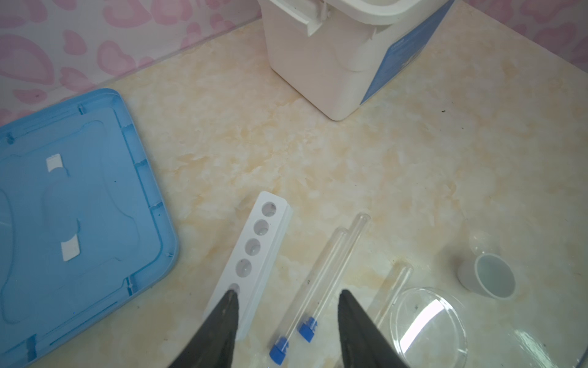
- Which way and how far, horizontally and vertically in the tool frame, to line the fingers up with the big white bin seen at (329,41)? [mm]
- Right 55 mm and up 119 mm
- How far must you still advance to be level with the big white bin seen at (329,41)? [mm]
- 226 mm
